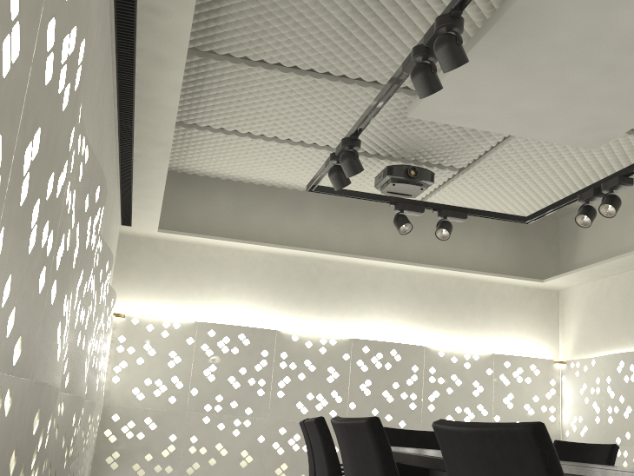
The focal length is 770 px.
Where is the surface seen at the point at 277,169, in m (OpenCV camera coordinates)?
(-0.29, -0.50, 5.58)

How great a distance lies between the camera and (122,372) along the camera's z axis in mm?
5521

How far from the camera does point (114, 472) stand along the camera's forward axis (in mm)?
5377

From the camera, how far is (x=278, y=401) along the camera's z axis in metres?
5.73

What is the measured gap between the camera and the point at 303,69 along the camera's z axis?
3944mm

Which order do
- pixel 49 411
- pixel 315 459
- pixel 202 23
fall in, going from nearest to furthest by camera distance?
pixel 49 411
pixel 315 459
pixel 202 23

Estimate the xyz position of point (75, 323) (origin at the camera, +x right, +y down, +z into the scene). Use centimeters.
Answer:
(-76, 27, 244)

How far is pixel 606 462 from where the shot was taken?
3.78 m

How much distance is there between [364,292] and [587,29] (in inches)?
148

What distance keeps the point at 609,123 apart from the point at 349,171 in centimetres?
121

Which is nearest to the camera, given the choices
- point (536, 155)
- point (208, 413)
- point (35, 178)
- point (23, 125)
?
point (23, 125)

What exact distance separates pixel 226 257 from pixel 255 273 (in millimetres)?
261

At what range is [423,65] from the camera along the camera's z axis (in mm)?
2708

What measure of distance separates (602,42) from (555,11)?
0.29 meters

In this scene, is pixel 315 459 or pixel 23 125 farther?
pixel 315 459

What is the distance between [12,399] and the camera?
1.36 m

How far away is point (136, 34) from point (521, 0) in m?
1.35

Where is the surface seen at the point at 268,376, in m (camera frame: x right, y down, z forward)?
(-0.36, 1.03, 5.76)

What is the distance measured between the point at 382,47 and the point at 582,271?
3005 mm

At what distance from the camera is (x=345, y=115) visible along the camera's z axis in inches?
177

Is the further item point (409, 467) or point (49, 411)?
point (409, 467)

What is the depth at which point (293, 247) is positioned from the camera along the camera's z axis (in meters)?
5.92

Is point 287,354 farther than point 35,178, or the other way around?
point 287,354
